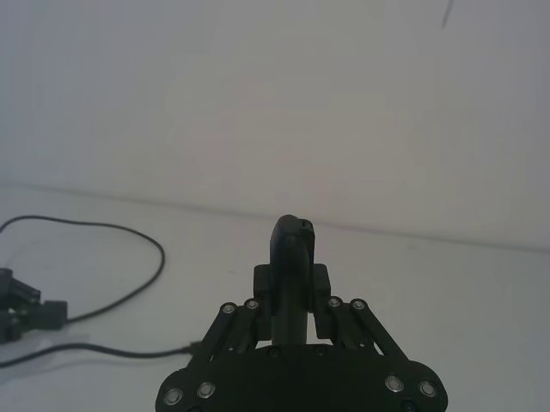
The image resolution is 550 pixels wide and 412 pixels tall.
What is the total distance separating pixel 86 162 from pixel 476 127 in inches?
24.14

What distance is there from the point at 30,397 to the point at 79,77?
43.3cm

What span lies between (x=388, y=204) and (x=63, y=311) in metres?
0.44

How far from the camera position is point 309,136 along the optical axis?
19.49 inches

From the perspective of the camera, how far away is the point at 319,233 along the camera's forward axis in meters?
0.51

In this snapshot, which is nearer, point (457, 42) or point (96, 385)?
point (96, 385)

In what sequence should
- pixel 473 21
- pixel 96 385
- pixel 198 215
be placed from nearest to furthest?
1. pixel 96 385
2. pixel 473 21
3. pixel 198 215

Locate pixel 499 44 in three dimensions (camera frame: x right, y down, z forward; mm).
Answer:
(267, -194, 400)

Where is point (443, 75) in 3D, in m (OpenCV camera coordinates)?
(0.213, -0.167, 0.428)

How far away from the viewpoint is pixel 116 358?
303 millimetres

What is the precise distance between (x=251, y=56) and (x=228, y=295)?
31.2 centimetres

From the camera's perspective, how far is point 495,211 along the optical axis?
497 mm

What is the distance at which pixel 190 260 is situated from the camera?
0.43m

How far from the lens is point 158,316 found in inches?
13.75

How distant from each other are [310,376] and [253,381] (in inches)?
0.69

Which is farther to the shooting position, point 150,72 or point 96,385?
point 150,72

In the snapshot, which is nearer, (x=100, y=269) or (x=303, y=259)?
(x=303, y=259)

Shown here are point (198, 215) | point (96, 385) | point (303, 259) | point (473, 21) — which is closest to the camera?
point (303, 259)

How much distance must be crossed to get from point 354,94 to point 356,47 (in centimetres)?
5.9

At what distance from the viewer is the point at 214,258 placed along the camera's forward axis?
1.422ft

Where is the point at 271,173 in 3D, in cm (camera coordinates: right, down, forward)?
(-0.7, -5.1, 53.4)

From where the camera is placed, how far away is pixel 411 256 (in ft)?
1.50

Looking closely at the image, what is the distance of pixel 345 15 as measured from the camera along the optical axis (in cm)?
40.9
